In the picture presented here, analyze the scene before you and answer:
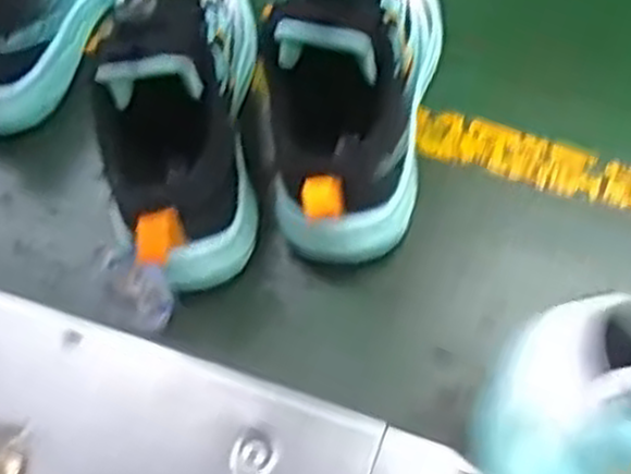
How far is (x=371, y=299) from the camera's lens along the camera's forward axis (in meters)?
0.480

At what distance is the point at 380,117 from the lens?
416mm

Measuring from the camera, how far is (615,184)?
1.528 ft

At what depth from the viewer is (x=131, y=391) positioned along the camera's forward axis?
421mm

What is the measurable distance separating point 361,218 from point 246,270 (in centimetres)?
7.7

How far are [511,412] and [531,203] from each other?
0.168m

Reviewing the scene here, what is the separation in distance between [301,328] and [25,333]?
141 millimetres

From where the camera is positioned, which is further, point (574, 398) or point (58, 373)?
point (58, 373)

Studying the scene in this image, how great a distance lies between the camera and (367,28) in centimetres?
40.9

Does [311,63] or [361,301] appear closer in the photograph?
[311,63]

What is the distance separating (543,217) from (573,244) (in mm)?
22

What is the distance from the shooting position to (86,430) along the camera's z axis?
0.419 metres

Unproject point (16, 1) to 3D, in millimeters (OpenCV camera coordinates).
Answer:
(-157, -124, 471)

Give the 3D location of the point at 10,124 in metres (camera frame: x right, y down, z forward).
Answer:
(-0.175, -0.064, 0.513)

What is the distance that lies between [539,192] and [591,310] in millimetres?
119

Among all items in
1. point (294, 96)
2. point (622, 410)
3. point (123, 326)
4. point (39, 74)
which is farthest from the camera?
point (39, 74)

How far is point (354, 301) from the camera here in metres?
0.478

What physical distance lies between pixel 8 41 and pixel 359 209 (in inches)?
8.25

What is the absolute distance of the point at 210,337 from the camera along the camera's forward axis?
18.40 inches

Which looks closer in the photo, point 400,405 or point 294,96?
point 294,96

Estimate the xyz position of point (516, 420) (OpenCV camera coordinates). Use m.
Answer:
(0.078, 0.071, 0.329)

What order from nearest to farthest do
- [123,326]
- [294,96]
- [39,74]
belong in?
[294,96] → [123,326] → [39,74]

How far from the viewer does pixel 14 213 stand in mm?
494
